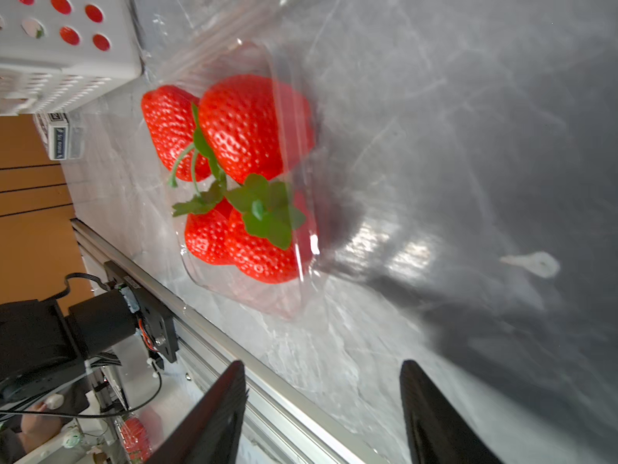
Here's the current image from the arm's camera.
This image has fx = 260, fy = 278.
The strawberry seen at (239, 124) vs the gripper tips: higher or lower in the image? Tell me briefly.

In the image, the strawberry seen at (239, 124) appears higher than the gripper tips.

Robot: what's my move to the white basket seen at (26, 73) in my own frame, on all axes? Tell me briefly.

175 mm to the left, 95 mm up and 108 mm forward.

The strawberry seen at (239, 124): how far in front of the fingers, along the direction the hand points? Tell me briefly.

40 mm forward.

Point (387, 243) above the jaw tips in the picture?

Yes.

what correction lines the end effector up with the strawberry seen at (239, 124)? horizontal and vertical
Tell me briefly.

About 33 mm to the left and 76 mm up.

